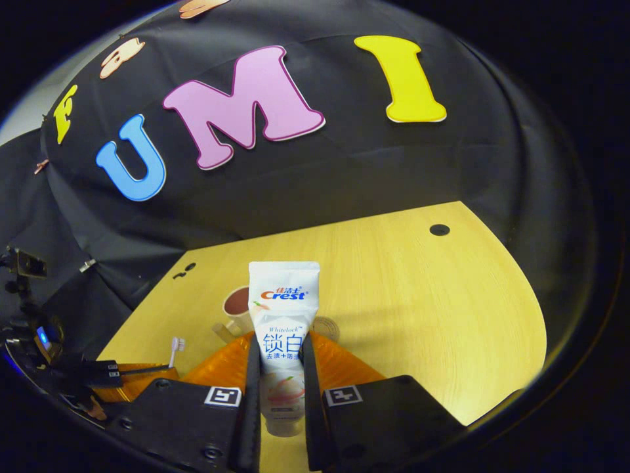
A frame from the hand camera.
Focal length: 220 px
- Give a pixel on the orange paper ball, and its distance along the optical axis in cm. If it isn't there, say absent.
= absent
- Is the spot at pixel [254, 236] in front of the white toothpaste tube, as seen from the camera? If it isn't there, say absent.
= no
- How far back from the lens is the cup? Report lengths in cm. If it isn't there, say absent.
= 35.3
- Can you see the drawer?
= no
